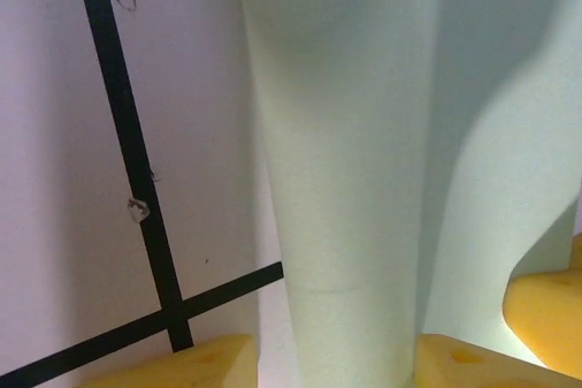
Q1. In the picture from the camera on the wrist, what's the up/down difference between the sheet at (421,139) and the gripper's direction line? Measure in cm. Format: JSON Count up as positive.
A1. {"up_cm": 3.7}

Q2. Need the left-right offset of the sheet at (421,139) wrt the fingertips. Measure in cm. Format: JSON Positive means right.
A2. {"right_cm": 2.0}

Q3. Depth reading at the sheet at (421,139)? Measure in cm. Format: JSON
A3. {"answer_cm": 10.3}

